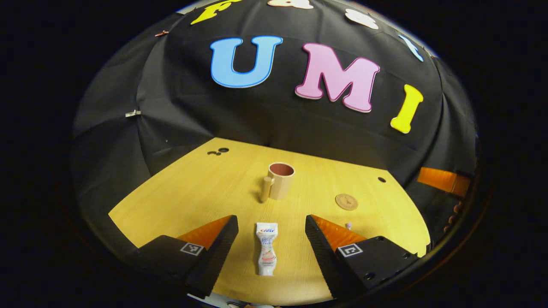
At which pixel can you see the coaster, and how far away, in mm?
[346, 201], 407 mm

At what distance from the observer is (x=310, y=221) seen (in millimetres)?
126

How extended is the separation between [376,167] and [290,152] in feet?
1.767

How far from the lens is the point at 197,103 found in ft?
1.914

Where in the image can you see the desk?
(192, 188)

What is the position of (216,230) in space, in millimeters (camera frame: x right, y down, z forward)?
(-52, 77, 102)

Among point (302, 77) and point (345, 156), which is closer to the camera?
point (302, 77)

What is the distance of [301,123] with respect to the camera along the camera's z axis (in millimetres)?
589

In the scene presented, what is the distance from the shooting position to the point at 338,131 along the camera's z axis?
0.574m

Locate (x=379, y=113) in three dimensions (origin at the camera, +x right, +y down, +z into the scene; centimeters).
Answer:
(49.1, -23.3, 46.4)

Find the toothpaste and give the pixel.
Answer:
(266, 248)

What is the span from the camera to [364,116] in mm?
500

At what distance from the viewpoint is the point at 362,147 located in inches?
23.39

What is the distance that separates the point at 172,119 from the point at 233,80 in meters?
0.425

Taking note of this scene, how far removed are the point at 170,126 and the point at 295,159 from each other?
2.344ft

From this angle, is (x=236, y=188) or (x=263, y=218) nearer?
(x=263, y=218)

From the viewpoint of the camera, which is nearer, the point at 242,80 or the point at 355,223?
the point at 355,223

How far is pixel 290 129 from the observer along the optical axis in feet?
2.036

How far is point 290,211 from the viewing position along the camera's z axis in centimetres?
35.0

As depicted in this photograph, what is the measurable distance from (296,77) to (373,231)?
68.4 cm

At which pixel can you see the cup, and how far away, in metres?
[280, 180], 0.352 metres
